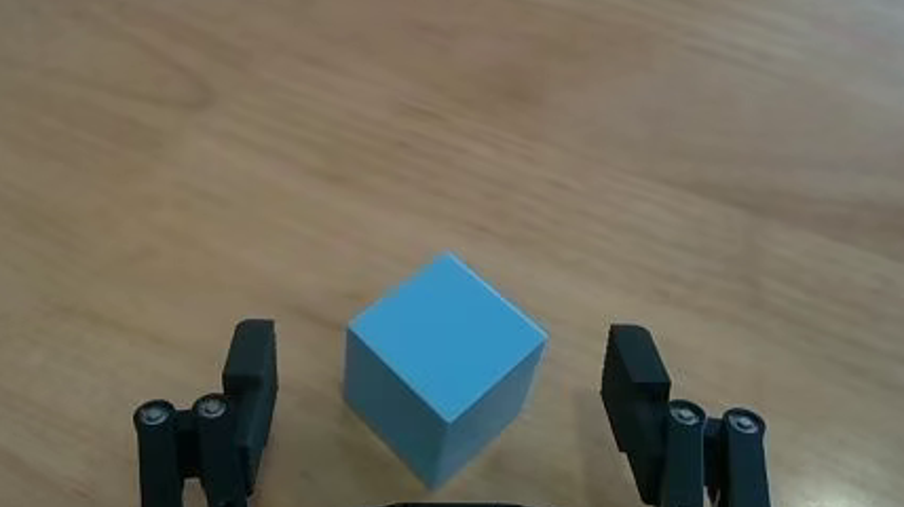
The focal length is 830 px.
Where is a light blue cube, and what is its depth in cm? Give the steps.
Position in the image: (444, 351)
Edges: (374, 428), (504, 298)
Span in the image = √((504 − 374)² + (428 − 298)²) = 184 px
Physical span ≈ 4.0 cm
Depth = focal length × physical span / span in the image = 830 × 4.0 / 184 = 18.0 cm
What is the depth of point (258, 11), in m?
0.303
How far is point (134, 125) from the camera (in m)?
0.253
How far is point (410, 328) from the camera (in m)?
0.171
